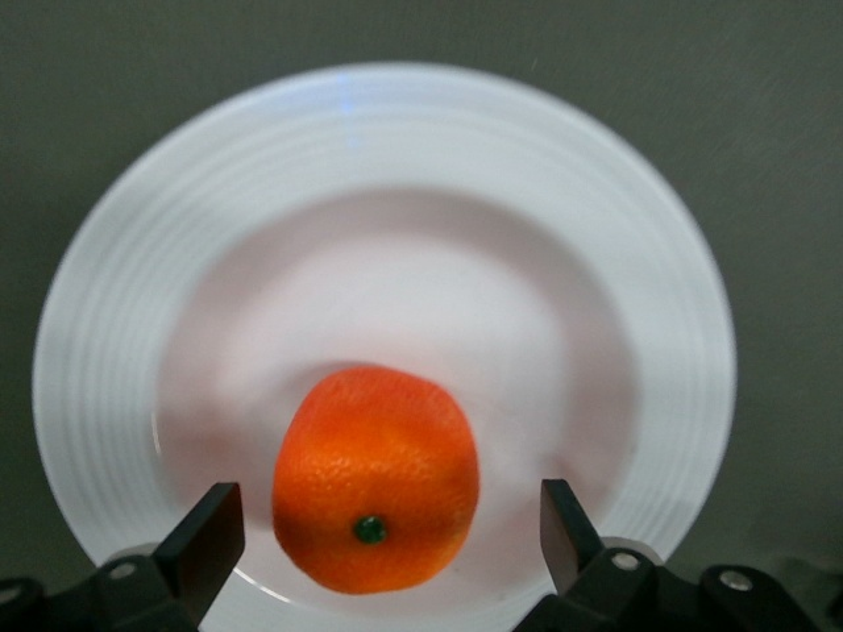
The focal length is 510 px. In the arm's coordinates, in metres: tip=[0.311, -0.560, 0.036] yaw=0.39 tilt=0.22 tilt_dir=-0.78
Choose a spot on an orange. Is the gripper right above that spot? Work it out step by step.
Orange: at (376, 487)
Spot straight below the gripper: (393, 514)
Offset right in the picture ≈ -0.004 m
Offset up in the picture ≈ 0.024 m
Picture right, in the arm's axes = (cos(yaw), sin(yaw)) = (cos(0.39), sin(0.39)) = (0.925, 0.380)
Picture up, in the arm's axes = (-sin(yaw), cos(yaw)) = (-0.380, 0.925)
Move = offset right * picture right + offset up * picture up = -0.004 * (0.925, 0.380) + 0.024 * (-0.380, 0.925) = (-0.013, 0.021) m
Target = tip + move = (0.311, -0.560) + (-0.013, 0.021) = (0.298, -0.539) m
Distance to move = sqrt((-0.013)^2 + 0.021^2) = 0.025 m
Lined up (within 0.02 m)? 0.025 >= 0.02, so no
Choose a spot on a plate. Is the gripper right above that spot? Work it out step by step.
Plate: at (435, 223)
Spot straight below the gripper: (393, 514)
Offset right in the picture ≈ 0.018 m
Offset up in the picture ≈ 0.090 m
Picture right, in the arm's axes = (cos(yaw), sin(yaw)) = (cos(0.39), sin(0.39)) = (0.925, 0.380)
Picture up, in the arm's axes = (-sin(yaw), cos(yaw)) = (-0.380, 0.925)
Move = offset right * picture right + offset up * picture up = 0.018 * (0.925, 0.380) + 0.090 * (-0.380, 0.925) = (-0.018, 0.090) m
Target = tip + move = (0.311, -0.560) + (-0.018, 0.090) = (0.293, -0.470) m
Distance to move = sqrt((-0.018)^2 + 0.090^2) = 0.092 m
Lined up (within 0.02 m)? 0.092 >= 0.02, so no
